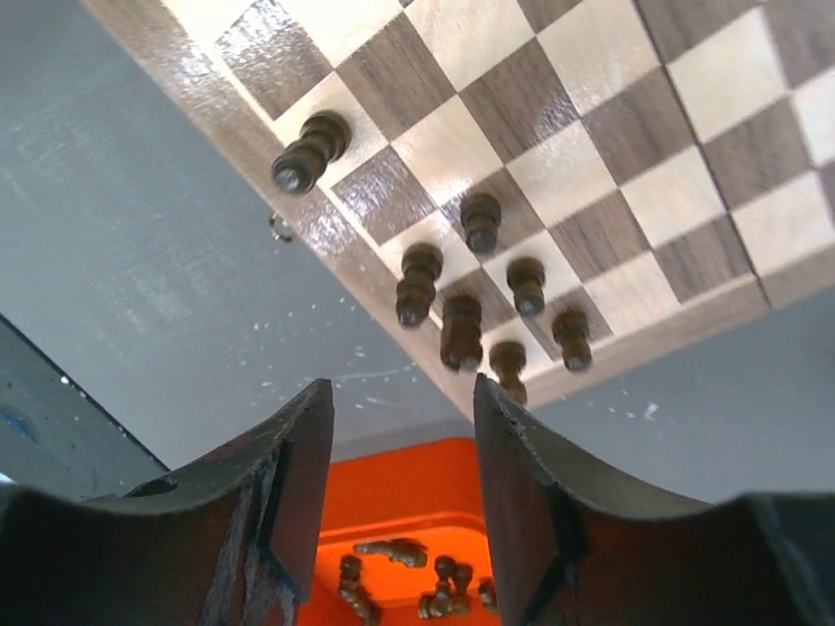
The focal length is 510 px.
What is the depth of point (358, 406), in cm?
30.1
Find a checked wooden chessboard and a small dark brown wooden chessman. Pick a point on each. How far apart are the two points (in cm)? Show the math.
Checked wooden chessboard: pixel (647, 137), depth ≈ 17.5 cm
Small dark brown wooden chessman: pixel (322, 140), depth ≈ 16.7 cm
Difference across the image ≈ 11.1 cm
Depth difference = 17.5 − 16.7 = 0.8 cm
Straight-line distance = √(difference across the image² + depth difference²) = √(11.1² + 0.8²) = 11.1 cm
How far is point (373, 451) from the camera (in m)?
0.324
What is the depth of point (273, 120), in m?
0.184
